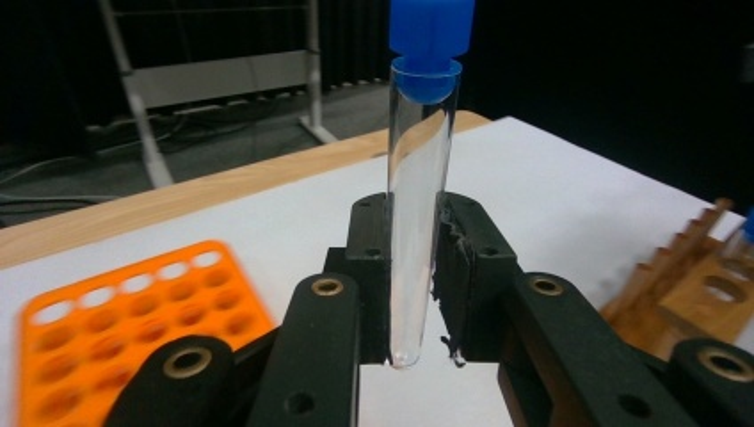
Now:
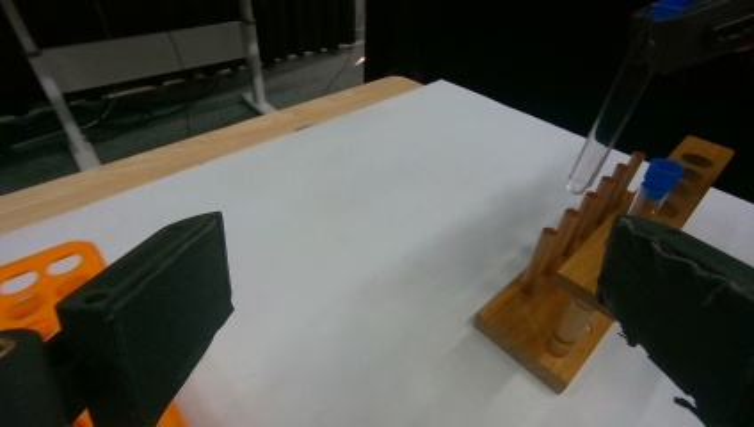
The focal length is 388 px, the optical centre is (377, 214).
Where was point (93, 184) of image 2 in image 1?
[201, 191]
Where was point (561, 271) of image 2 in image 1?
[663, 303]
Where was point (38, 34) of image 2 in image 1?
[132, 56]
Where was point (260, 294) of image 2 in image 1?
hidden
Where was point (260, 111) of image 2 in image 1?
[315, 134]
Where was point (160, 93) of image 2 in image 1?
[225, 112]
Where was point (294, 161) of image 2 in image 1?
[378, 184]
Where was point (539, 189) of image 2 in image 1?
[614, 227]
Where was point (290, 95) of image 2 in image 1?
[344, 120]
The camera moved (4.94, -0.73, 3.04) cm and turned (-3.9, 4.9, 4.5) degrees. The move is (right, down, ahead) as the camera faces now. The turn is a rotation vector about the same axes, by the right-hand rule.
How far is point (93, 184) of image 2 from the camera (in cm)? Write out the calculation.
Match in image 1: (201, 191)
Lens distortion: small
Corrected for the turn = (201, 191) rotated by (3.9, -4.9, -4.5) degrees = (156, 179)
Parallax in x = 156 - 93 = 63 px
Pixels from centre = 156 - 377 = -221 px
Depth = (focal length * move right - pixels from centre * move ahead) / parallax = (388 * 4.94 - (-221) * 3.04) / 63 = (1916.72 - (-671.84)) / 63 = 2588.56 / 63 = 41.1 cm
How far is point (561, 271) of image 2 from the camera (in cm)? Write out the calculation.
Match in image 1: (663, 303)
Lens distortion: small
Corrected for the turn = (663, 303) rotated by (3.9, -4.9, -4.5) degrees = (617, 252)
Parallax in x = 617 - 561 = 56 px
Pixels from centre = 617 - 377 = 240 px
Depth = (focal length * move right - pixels from centre * move ahead) / parallax = (388 * 4.94 - 240 * 3.04) / 56 = (1916.72 - 729.6) / 56 = 1187.12 / 56 = 21.2 cm
